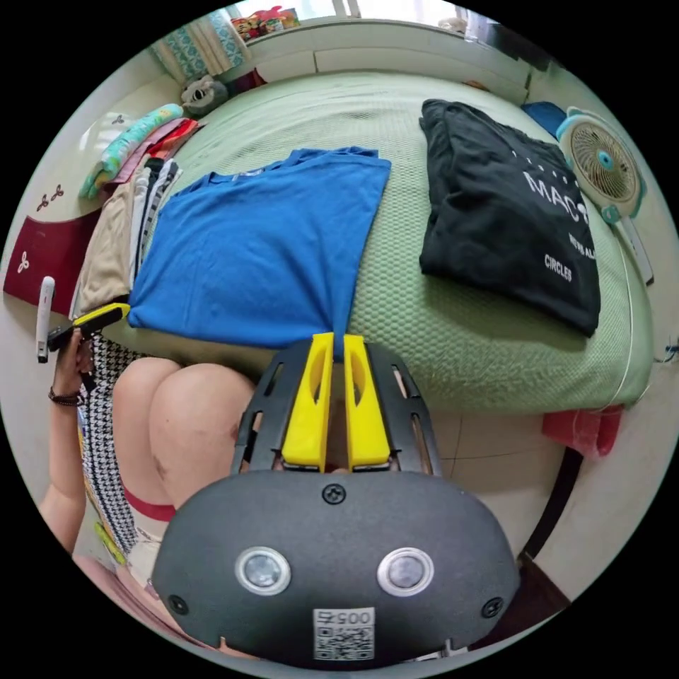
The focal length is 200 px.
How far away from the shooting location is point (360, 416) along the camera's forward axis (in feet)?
0.241

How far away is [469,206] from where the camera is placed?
0.465ft

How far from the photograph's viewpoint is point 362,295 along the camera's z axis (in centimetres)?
19.4

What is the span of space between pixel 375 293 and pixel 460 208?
127mm

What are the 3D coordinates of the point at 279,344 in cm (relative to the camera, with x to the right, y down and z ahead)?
(-6.8, -0.1, 20.5)

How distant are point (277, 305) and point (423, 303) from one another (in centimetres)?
15.2

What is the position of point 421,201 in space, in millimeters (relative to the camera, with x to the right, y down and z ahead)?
(98, -178, 199)

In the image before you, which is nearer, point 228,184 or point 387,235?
point 387,235

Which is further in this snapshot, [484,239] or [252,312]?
[252,312]

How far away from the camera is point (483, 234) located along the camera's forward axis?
5.37 inches

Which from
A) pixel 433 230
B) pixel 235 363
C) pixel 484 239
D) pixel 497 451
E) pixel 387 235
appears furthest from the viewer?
pixel 497 451

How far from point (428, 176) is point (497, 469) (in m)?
0.933

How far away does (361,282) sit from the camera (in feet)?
0.639

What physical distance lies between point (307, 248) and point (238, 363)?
175 millimetres

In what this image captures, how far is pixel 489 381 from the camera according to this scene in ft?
0.590

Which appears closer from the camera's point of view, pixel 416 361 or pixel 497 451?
pixel 416 361

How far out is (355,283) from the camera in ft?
0.640

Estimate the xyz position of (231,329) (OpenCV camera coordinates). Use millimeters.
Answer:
(-135, -18, 217)

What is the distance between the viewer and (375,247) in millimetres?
197

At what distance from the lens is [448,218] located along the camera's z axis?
6.03 inches

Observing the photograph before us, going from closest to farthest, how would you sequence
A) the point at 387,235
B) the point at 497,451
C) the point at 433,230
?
the point at 433,230 < the point at 387,235 < the point at 497,451

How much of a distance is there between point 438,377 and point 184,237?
44.5cm

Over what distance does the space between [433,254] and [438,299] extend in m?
0.044
